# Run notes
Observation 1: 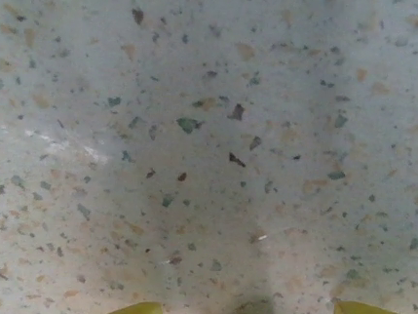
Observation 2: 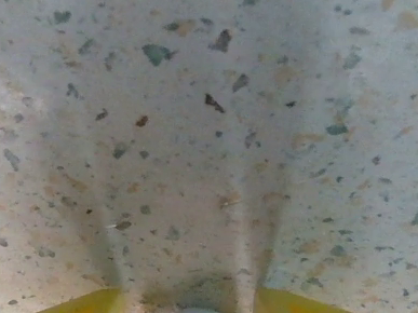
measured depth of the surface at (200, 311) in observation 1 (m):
0.098
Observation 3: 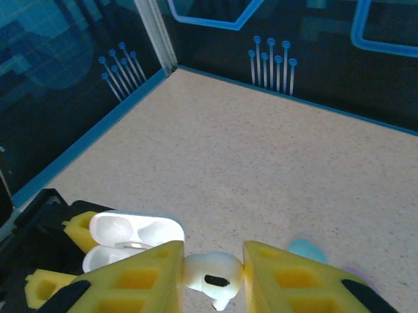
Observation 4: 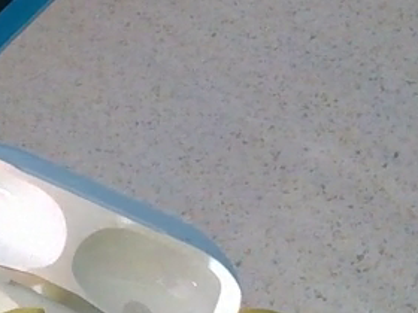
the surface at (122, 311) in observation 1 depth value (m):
0.084
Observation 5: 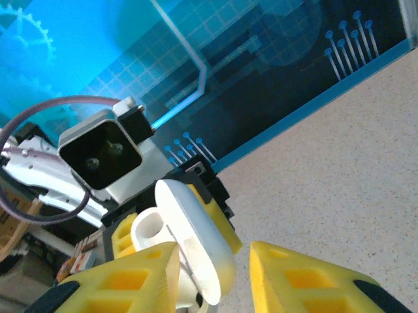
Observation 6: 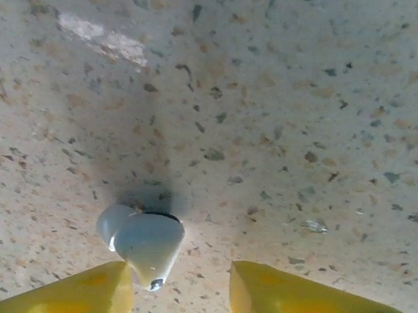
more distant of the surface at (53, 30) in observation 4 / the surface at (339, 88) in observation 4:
surface at (53, 30) in observation 4
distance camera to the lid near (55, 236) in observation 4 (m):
0.095
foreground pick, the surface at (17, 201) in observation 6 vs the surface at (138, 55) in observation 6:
surface at (138, 55) in observation 6
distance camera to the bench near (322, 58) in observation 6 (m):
0.066
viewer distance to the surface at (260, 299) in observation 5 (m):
0.074
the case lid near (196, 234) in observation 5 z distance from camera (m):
0.098
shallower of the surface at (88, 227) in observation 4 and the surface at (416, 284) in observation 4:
surface at (88, 227) in observation 4
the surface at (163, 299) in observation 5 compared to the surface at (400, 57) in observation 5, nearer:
surface at (163, 299) in observation 5
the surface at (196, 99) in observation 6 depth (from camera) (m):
0.075
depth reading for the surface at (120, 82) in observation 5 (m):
0.664
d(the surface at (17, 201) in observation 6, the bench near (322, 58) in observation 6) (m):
0.093
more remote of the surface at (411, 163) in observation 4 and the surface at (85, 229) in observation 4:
surface at (411, 163) in observation 4
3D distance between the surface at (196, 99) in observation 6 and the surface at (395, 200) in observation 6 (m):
0.048
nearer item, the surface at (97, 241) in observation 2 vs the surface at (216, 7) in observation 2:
surface at (216, 7) in observation 2
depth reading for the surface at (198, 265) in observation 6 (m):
0.106
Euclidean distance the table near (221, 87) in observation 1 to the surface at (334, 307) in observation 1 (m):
0.057
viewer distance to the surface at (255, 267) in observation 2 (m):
0.088
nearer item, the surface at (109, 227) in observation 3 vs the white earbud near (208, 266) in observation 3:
white earbud near (208, 266) in observation 3
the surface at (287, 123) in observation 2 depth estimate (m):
0.070
